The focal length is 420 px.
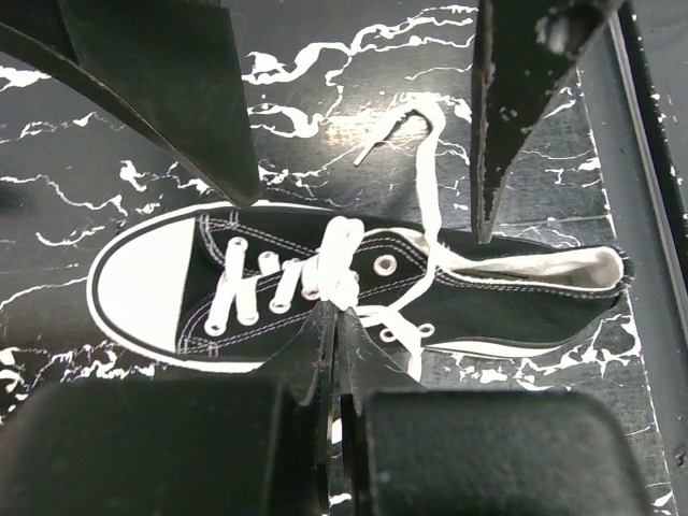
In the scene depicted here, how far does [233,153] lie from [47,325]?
0.175 m

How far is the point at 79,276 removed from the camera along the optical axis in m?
0.243

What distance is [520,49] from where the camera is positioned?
0.066 meters

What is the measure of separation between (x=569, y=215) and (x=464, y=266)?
10.8 centimetres

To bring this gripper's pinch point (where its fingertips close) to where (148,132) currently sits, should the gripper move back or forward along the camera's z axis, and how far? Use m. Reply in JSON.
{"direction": "back", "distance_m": 0.029}

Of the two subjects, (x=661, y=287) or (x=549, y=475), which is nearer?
(x=549, y=475)

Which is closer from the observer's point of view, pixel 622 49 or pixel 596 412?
pixel 596 412

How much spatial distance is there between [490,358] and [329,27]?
0.229 metres

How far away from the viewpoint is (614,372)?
236mm

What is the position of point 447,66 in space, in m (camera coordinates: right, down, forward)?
(0.066, -0.126, 0.267)

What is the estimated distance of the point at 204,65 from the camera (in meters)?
0.130

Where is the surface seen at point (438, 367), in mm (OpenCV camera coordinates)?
(52, 59, 236)

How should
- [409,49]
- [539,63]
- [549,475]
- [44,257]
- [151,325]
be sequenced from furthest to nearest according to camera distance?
[409,49] → [44,257] → [151,325] → [539,63] → [549,475]

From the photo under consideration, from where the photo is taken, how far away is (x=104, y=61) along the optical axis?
10.1 centimetres

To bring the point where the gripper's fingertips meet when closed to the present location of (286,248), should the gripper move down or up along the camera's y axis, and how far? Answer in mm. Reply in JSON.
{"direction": "up", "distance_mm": 26}

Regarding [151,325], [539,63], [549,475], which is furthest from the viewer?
[151,325]

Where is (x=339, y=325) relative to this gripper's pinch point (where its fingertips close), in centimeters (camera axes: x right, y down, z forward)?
(0.0, 0.0, -2.4)

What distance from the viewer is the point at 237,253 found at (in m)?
0.204

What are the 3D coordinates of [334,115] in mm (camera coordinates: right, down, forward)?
(-7, -91, 261)

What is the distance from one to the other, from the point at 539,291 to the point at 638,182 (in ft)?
0.466

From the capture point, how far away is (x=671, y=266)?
0.838 ft

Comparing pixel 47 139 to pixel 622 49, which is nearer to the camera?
pixel 47 139

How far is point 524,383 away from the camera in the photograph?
235 mm

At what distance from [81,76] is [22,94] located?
0.224 metres

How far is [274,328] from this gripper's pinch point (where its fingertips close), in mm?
61

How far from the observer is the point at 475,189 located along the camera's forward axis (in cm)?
10.8
